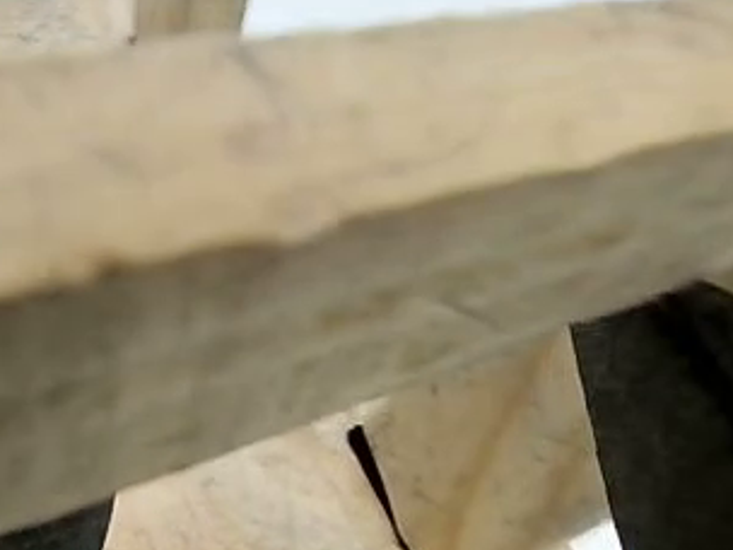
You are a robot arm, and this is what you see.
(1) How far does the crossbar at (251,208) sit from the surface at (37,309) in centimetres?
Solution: 1.2 centimeters
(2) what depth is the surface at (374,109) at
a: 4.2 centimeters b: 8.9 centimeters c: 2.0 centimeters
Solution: a
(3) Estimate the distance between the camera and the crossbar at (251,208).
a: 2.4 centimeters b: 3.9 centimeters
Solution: b
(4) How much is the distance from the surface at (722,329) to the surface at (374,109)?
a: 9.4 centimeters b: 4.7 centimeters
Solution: b
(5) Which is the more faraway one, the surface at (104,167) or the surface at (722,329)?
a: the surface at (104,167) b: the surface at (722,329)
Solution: b
